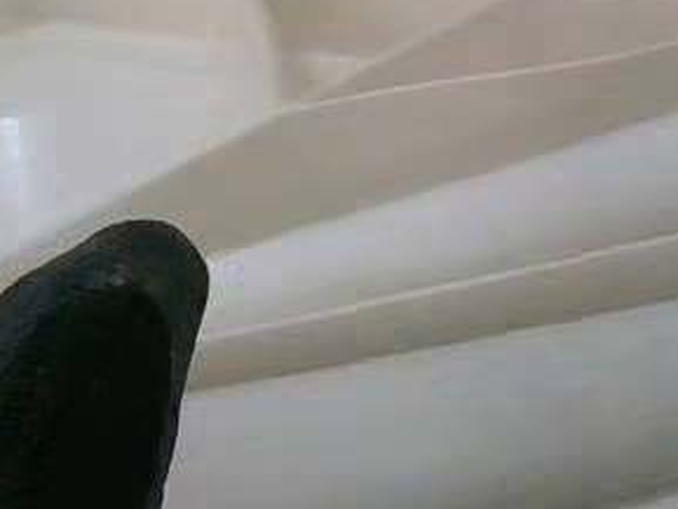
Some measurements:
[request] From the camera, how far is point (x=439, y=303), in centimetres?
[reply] 15.3
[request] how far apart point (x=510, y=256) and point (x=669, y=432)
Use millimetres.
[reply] 38
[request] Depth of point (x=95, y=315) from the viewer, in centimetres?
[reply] 8.1
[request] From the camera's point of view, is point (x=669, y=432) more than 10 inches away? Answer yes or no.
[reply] No.
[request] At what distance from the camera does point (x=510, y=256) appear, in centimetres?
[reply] 16.0
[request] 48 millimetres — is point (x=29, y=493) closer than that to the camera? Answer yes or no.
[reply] No.
